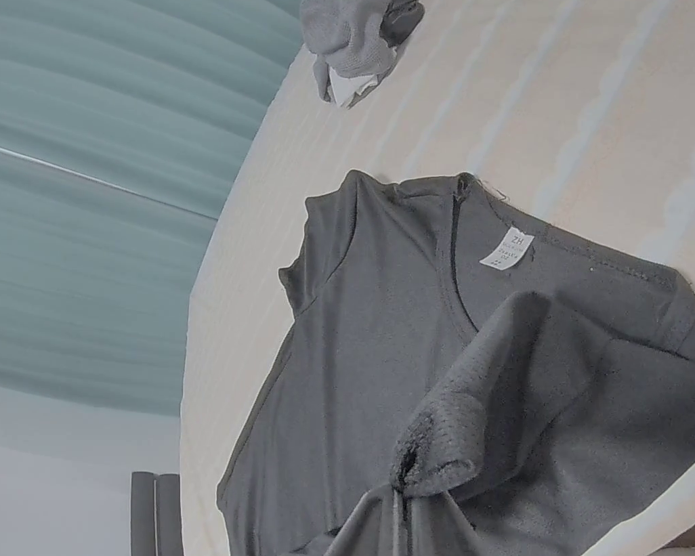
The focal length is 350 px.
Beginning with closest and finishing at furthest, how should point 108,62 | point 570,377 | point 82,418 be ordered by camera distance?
point 570,377 < point 108,62 < point 82,418

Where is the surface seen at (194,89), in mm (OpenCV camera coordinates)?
(-695, -837, 1425)

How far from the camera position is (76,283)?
5.576ft

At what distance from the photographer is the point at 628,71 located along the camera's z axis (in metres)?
0.15

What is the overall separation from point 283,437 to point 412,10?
567mm

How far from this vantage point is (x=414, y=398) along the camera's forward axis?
0.755 ft

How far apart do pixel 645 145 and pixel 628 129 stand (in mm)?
17

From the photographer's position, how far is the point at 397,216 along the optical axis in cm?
29.6

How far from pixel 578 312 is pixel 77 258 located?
2.15 m

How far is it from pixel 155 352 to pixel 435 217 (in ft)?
7.61

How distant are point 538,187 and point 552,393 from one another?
0.13 metres

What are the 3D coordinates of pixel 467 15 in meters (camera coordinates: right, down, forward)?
(0.120, -0.287, 0.316)

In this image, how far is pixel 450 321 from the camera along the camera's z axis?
0.724 feet

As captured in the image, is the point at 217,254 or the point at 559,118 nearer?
the point at 559,118

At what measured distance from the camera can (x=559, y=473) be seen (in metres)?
0.12

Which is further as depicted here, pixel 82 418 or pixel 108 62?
pixel 82 418

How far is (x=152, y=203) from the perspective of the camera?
1633 mm

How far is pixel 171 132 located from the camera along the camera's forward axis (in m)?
1.50

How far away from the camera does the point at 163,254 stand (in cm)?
178.3

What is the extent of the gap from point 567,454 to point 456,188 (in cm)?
19.0

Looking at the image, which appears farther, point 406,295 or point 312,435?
point 312,435

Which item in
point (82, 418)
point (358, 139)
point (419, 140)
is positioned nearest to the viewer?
point (419, 140)

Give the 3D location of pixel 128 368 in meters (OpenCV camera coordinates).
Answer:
(-1.456, 0.561, 2.097)
